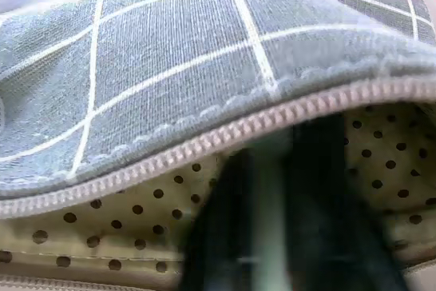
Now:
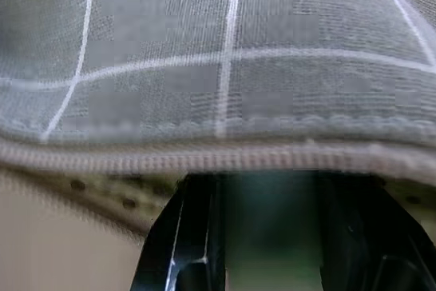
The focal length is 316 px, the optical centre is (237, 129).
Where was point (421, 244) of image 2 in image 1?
on the gripper
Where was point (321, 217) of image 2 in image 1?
on the gripper
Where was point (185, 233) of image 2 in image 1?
on the gripper
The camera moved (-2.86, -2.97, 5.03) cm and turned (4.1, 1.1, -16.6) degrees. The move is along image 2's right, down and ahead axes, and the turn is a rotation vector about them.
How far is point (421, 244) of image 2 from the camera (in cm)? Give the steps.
Match in image 1: it moves with the camera, so can't triangulate
Depth ~ 6.0 cm
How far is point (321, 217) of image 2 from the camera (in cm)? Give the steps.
Match in image 1: it moves with the camera, so can't triangulate
Depth ~ 7.7 cm
